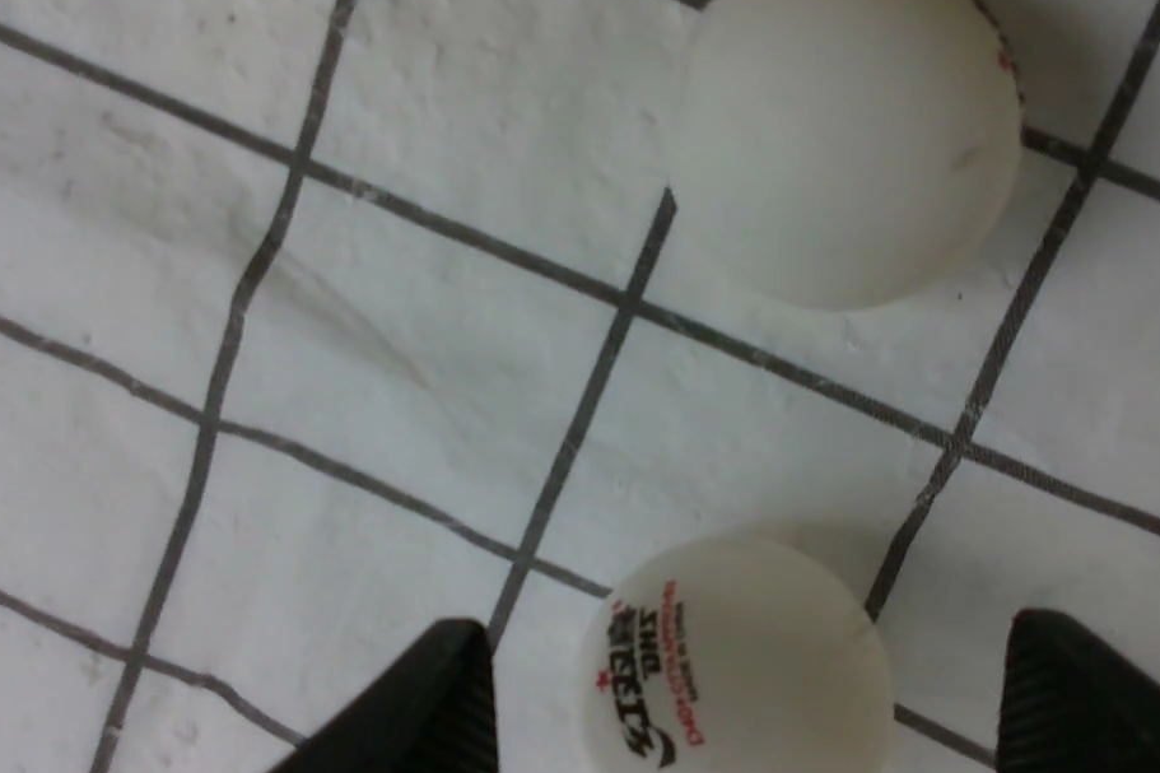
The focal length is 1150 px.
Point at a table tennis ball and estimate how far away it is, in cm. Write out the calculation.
Pixel: (841, 143)
Endpoints: (680, 86), (1018, 164)
Size in the image = sqrt((1018 - 680)^2 + (164 - 86)^2) = 347 px
True size: about 3.6 cm
Depth = focal length * true size / size in the image = 1150 * 3.6 / 347 = 11.9 cm
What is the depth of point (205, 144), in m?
0.16
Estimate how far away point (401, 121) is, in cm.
15.4
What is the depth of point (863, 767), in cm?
13.9
